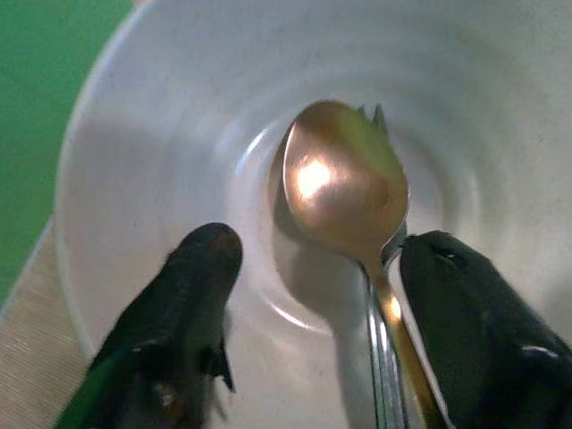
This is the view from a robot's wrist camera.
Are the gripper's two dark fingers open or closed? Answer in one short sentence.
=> The gripper is open, with a gap between its two fingers.
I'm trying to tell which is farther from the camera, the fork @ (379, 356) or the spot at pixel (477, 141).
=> spot at pixel (477, 141)
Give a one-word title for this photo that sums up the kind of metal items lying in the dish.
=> Cutlery
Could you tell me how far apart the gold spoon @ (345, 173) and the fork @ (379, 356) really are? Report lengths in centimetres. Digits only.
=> 5.8
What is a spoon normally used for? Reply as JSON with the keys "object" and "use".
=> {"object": "spoon", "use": "eating, stirring or serving food"}
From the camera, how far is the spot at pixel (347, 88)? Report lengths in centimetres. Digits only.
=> 13.6
